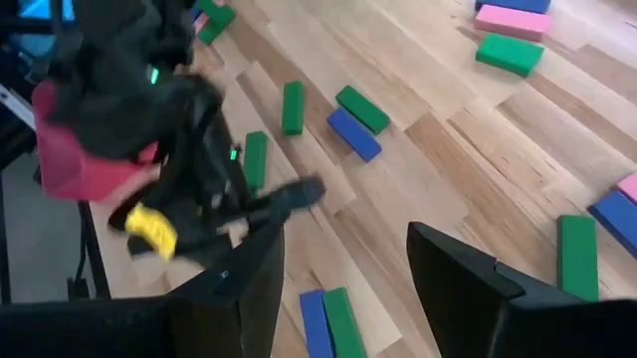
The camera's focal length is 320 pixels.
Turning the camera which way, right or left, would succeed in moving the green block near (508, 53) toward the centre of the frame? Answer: right
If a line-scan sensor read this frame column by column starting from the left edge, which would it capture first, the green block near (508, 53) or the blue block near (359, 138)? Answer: the blue block
